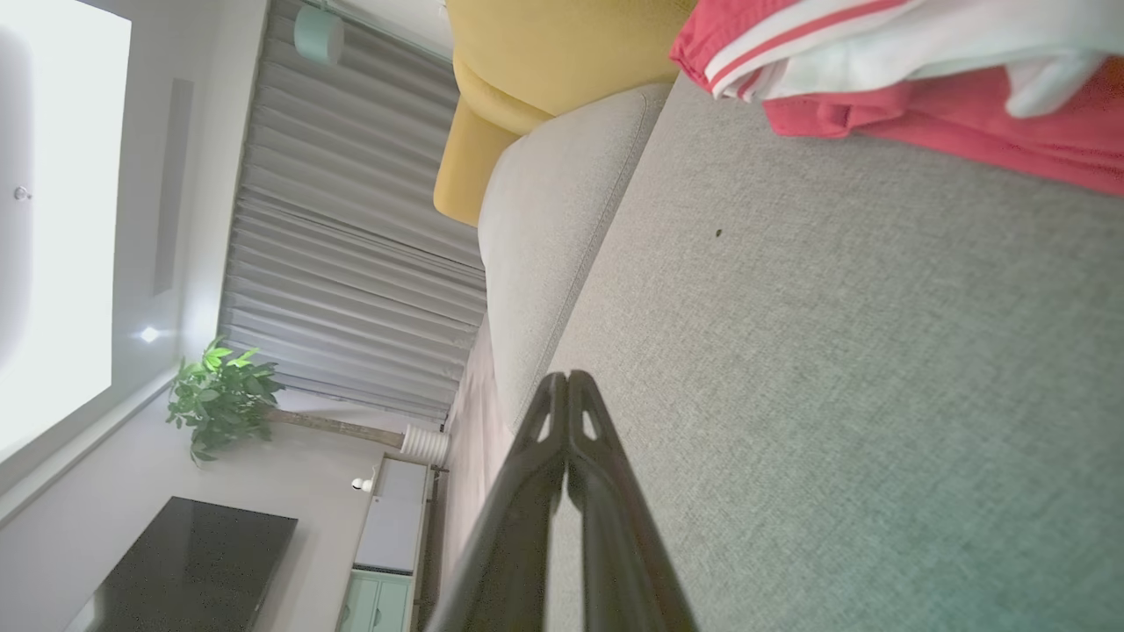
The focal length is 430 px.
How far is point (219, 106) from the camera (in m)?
2.827
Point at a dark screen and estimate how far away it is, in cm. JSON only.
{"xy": [185, 563], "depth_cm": 214.3}
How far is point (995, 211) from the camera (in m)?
0.110
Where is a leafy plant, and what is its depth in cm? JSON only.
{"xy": [219, 403], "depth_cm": 284.8}
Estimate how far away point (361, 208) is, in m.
3.307
